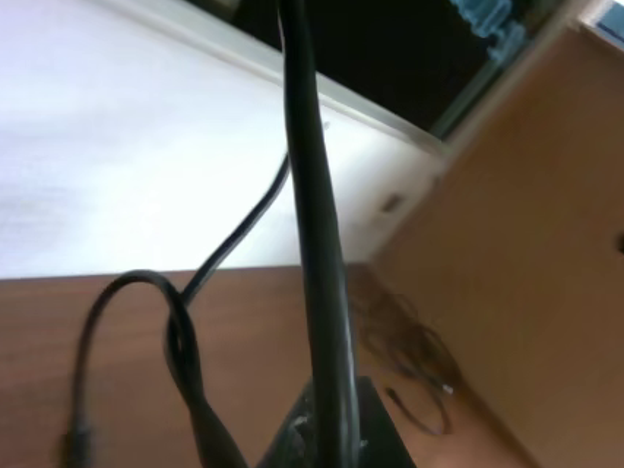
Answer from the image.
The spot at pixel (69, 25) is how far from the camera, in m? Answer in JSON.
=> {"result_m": 0.438}
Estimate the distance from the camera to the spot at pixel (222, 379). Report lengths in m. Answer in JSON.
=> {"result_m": 0.698}
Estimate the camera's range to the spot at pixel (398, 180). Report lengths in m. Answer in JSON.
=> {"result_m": 1.094}
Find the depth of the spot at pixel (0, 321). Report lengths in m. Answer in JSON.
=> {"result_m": 0.568}
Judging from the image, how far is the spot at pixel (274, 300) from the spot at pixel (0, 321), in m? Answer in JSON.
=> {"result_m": 0.460}
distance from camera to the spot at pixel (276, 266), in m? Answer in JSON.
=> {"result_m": 1.034}
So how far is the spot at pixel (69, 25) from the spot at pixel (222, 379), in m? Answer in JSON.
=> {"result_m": 0.482}
